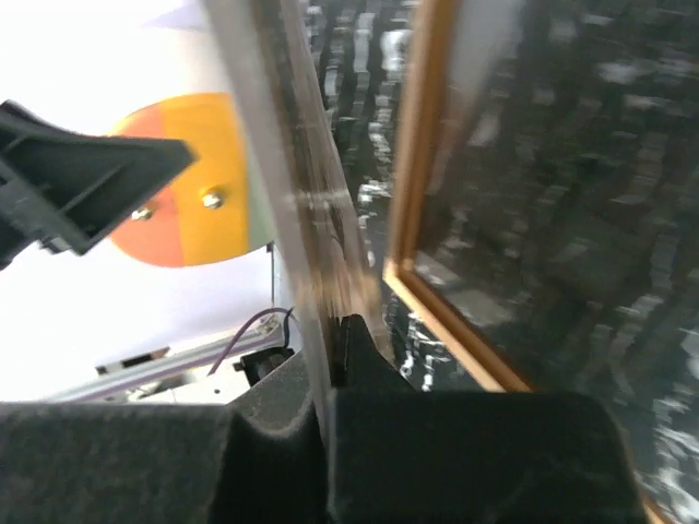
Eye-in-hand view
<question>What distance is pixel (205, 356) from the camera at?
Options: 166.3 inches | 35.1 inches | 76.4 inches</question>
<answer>35.1 inches</answer>
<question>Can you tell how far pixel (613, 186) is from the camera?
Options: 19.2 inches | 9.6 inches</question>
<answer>9.6 inches</answer>
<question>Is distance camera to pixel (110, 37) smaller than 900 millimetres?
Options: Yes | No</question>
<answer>Yes</answer>
